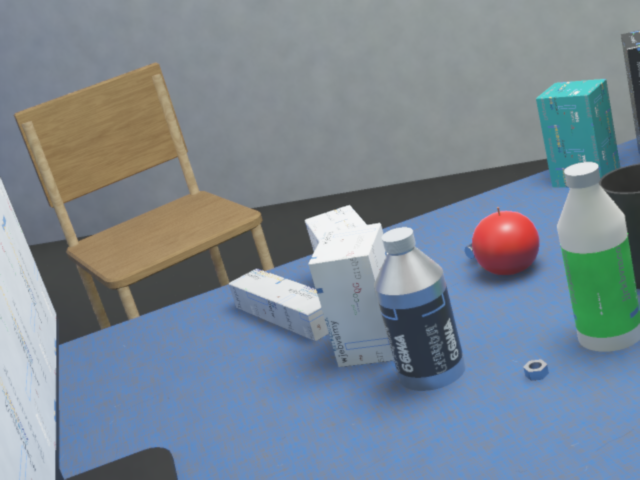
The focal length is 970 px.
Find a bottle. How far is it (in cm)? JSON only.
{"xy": [417, 315], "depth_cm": 91.1}
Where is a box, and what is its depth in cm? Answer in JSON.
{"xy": [352, 293], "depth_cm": 98.9}
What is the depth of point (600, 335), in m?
0.92
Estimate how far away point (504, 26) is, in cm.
350.8
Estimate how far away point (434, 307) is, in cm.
91.3
